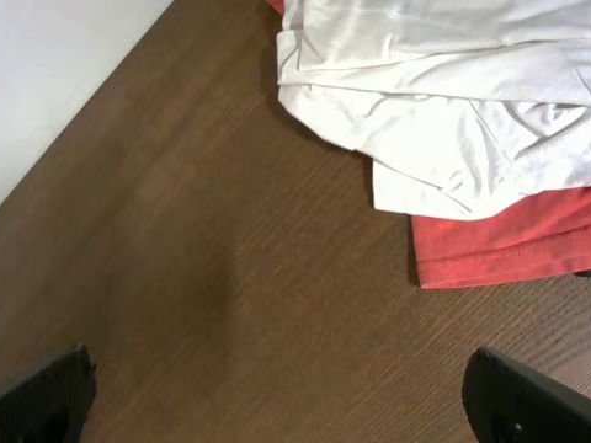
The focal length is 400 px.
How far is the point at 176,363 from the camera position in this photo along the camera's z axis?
0.294 metres

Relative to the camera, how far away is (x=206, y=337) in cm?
29.2

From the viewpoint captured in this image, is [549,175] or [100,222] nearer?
[549,175]

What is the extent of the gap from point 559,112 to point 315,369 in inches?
8.39

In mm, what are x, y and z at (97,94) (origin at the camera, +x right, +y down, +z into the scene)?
(-191, -123, 374)

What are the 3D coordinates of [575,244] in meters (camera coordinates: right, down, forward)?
(0.159, 0.013, 0.232)

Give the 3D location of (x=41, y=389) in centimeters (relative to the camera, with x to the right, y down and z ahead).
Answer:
(-4.8, 3.2, 7.2)

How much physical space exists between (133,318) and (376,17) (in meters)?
0.283

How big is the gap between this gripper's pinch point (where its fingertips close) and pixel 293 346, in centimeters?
18.5

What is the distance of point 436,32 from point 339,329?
0.198 m

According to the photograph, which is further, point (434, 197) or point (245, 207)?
point (245, 207)

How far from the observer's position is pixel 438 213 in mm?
257

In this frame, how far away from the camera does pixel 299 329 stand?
0.898ft

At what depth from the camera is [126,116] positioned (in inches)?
14.14

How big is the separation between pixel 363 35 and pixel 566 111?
0.422 feet

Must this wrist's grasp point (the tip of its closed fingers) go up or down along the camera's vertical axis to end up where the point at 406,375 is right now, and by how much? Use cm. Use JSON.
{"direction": "down", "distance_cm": 6.1}

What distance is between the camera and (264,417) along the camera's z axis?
10.55 inches

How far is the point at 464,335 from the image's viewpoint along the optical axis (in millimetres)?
244

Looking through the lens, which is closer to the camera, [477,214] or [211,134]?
[477,214]

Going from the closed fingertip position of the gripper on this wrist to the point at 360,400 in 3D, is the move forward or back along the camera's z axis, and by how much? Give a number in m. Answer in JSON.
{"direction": "forward", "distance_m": 0.158}

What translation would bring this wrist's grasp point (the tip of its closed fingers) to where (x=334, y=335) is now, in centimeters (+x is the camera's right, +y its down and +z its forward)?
(3.0, 4.1, 17.1)

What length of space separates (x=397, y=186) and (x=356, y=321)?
0.305ft

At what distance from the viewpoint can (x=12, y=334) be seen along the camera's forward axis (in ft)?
1.131

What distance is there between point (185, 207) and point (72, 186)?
12.7 cm

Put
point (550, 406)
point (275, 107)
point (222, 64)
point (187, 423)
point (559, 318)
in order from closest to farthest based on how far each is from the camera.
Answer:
point (550, 406), point (559, 318), point (187, 423), point (275, 107), point (222, 64)

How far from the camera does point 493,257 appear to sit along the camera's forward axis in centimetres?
24.5

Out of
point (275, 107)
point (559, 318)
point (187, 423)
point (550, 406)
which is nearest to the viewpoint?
point (550, 406)
